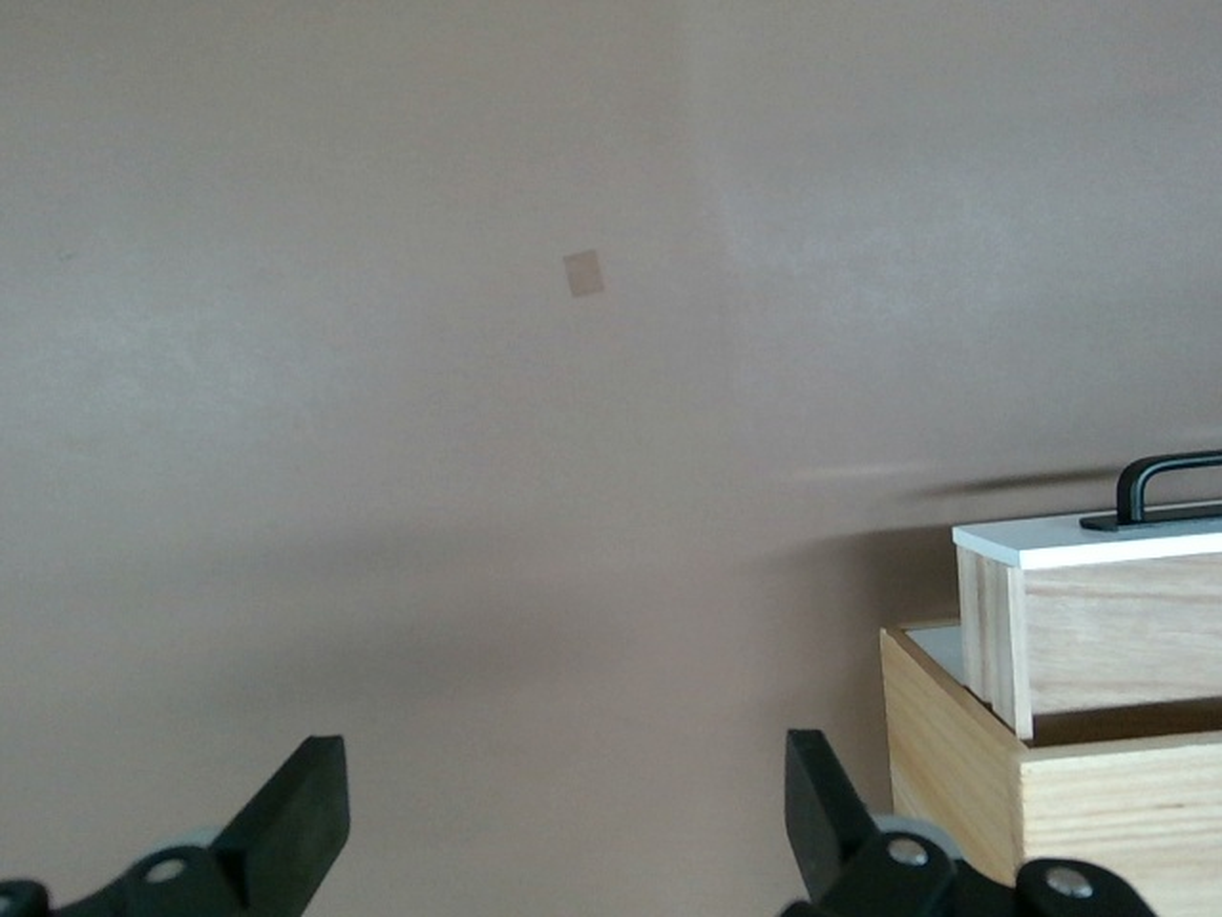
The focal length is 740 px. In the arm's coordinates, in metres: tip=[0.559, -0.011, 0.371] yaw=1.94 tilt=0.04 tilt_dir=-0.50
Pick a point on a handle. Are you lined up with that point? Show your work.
Handle: pixel (1131, 486)
Spot straight below the gripper: (620, 492)
Gap right in the picture ≈ 0.267 m
Gap up in the picture ≈ 0.023 m
Picture right, in the arm's axes = (cos(yaw), sin(yaw)) = (cos(1.94), sin(1.94)) = (-0.361, 0.933)
Picture up, in the arm's axes = (-sin(yaw), cos(yaw)) = (-0.933, -0.361)
Move = gap right * picture right + gap up * picture up = 0.267 * (-0.361, 0.933) + 0.023 * (-0.933, -0.361) = (-0.118, 0.241) m
New position = tip + move = (0.559, -0.011) + (-0.118, 0.241) = (0.441, 0.230) m
Length of the move = sqrt((-0.118)^2 + 0.241^2) = 0.268 m
Lined up (within 0.02 m)? 0.268 >= 0.02, so no
